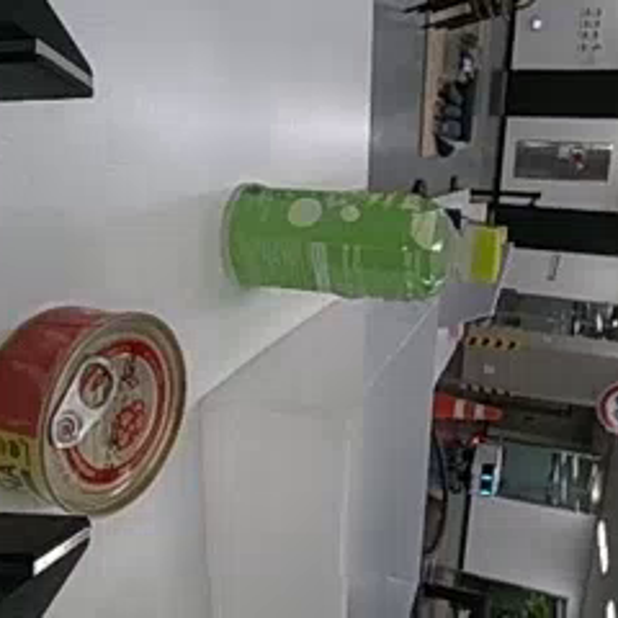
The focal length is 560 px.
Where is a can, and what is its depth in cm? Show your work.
Location: (81, 390)
Edge pixels: (59, 504), (97, 312)
Apparent size = sqrt((97 - 59)^2 + (504 - 312)^2) = 196 px
Physical size ≈ 6.8 cm
Distance from the camera = focal length * physical size / apparent size = 560 * 6.8 / 196 = 19.4 cm
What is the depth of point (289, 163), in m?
0.412
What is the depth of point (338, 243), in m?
0.306
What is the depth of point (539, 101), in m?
10.440
